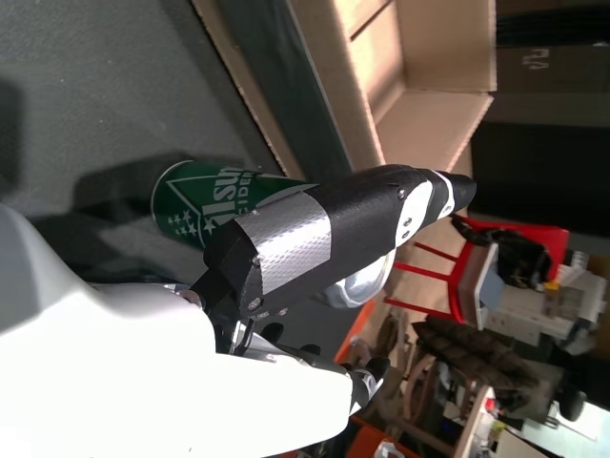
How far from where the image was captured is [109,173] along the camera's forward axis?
0.641ft

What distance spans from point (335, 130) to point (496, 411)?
7.628 ft

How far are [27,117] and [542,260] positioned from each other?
2407 mm

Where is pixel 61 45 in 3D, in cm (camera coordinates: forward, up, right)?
(16.6, 8.3, -11.0)

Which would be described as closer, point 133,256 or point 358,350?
point 133,256

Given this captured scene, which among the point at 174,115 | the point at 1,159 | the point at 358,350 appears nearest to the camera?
the point at 1,159

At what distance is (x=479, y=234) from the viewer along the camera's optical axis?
7.283ft

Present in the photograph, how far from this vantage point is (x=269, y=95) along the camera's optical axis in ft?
0.772

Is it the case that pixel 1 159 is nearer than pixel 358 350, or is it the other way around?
pixel 1 159

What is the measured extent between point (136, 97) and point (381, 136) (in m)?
0.250

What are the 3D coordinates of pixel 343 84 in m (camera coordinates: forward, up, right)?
(0.193, 0.076, 0.018)

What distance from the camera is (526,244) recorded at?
2084 mm

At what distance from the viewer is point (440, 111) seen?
37.4cm

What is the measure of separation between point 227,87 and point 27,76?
11.1 centimetres

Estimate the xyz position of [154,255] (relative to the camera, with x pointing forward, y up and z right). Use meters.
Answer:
(0.229, -0.015, -0.094)

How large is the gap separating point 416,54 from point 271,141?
0.213m

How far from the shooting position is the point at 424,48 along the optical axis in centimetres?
37.4

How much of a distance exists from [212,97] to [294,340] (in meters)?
0.244

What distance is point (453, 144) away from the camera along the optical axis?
337 mm

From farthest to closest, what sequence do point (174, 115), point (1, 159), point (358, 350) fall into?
point (358, 350) > point (174, 115) > point (1, 159)

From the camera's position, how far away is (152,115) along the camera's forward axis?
20.7 cm

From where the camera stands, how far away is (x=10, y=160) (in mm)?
161

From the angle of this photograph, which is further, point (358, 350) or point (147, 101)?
point (358, 350)
